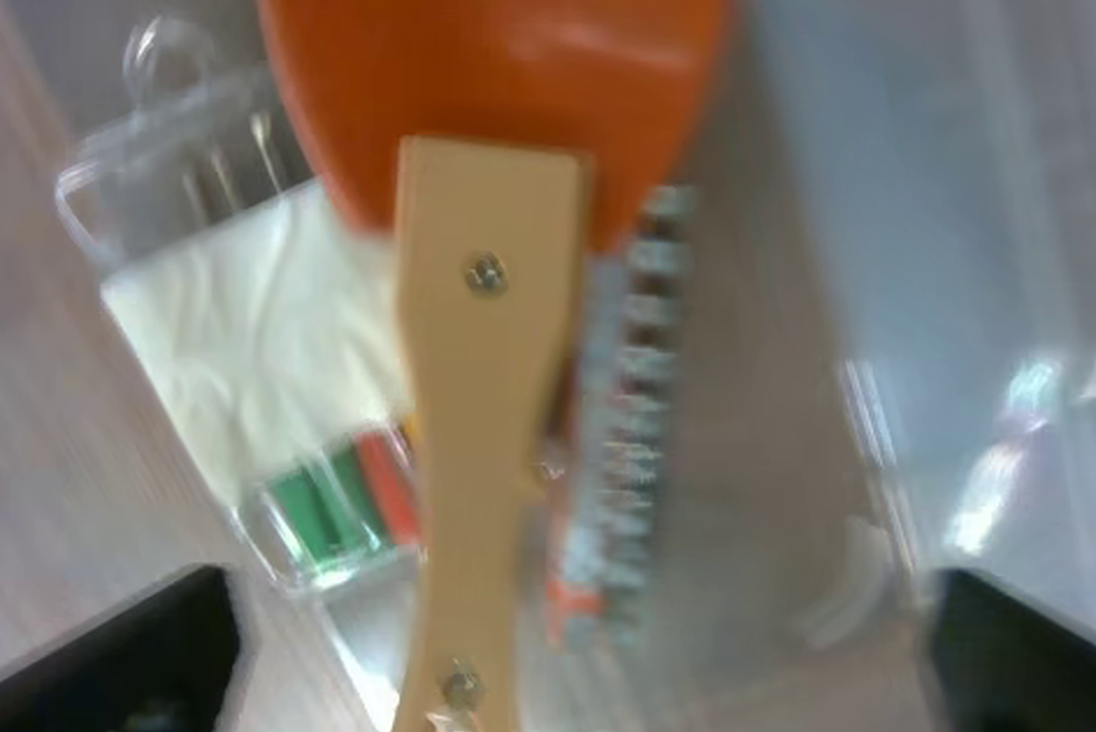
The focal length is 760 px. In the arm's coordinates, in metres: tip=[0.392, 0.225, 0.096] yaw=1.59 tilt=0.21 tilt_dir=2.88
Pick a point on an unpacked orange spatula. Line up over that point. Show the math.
Unpacked orange spatula: at (493, 38)
Spot straight below the gripper: (560, 439)
Error right in the picture: about -0.013 m
Error up in the picture: about 0.077 m
Picture right, in the arm's axes = (cos(yaw), sin(yaw)) = (cos(1.59), sin(1.59)) = (-0.019, 1.000)
Picture up, in the arm's axes = (-sin(yaw), cos(yaw)) = (-1.000, -0.019)
Move = error right * picture right + error up * picture up = -0.013 * (-0.019, 1.000) + 0.077 * (-1.000, -0.019) = (-0.077, -0.014) m
Target = tip + move = (0.392, 0.225) + (-0.077, -0.014) = (0.315, 0.211) m
Distance to move = sqrt((-0.077)^2 + (-0.014)^2) = 0.078 m
Lined up before the move (within 0.02 m)? 0.078 >= 0.02, so no
